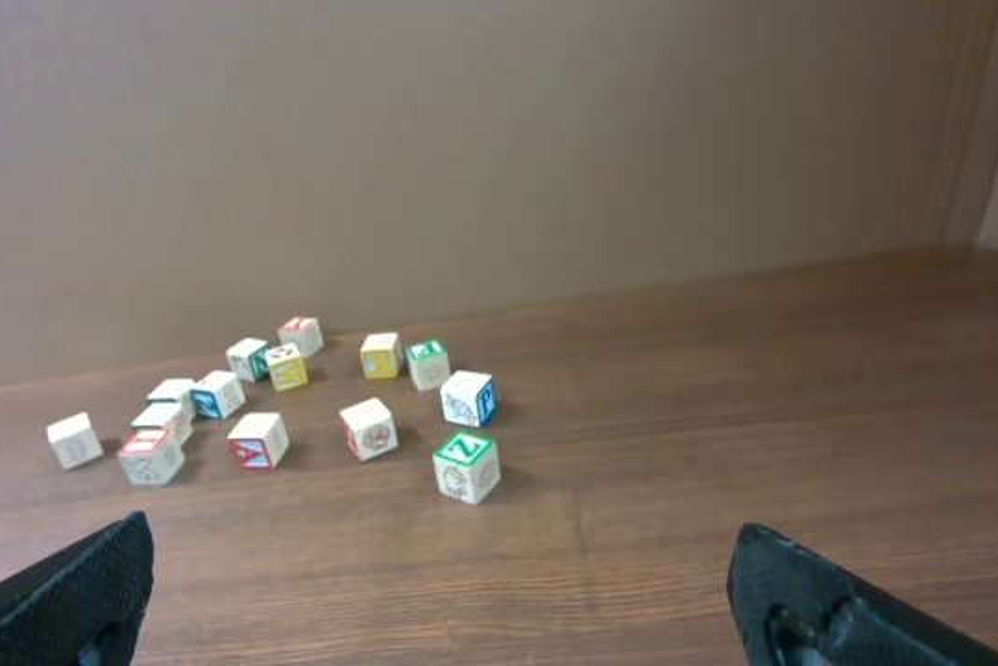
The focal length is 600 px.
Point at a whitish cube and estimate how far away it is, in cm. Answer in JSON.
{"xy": [71, 433], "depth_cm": 47.4}
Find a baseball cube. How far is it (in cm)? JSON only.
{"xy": [466, 456], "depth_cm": 37.2}
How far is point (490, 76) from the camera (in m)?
0.54
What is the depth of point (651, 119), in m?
0.56
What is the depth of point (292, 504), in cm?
40.2
